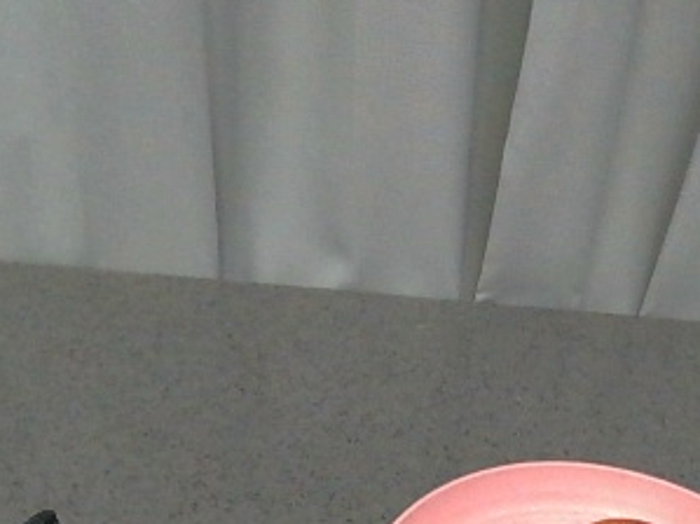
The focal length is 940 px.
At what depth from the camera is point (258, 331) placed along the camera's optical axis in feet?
2.243

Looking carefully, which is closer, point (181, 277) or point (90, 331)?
point (90, 331)

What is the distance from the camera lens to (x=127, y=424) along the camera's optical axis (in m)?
0.576

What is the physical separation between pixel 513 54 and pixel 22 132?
362mm

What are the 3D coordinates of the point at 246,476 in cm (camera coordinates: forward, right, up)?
(53.5, -6.0, -12.5)

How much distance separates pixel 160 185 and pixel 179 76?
0.285 feet

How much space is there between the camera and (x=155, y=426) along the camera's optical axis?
0.574 m

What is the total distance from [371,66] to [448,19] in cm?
6.1

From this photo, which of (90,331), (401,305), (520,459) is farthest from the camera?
(401,305)

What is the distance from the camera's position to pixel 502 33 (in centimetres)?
64.5

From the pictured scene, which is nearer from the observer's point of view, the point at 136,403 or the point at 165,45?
the point at 136,403

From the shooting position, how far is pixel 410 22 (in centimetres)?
63.5

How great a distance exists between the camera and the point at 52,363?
635 millimetres

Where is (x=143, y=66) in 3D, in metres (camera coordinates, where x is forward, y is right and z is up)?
(0.675, -0.144, 0.135)

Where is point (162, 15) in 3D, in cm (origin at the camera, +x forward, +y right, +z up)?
(65.7, -12.7, 16.5)

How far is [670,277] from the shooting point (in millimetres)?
702

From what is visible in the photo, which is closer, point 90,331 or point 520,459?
point 520,459

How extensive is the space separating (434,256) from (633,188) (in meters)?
0.152

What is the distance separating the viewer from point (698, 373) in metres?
0.655

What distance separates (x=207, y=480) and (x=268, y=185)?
25.8 centimetres

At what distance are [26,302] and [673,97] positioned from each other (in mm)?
488

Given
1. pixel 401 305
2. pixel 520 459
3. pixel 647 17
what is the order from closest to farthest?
pixel 520 459
pixel 647 17
pixel 401 305

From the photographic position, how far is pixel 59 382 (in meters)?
0.616
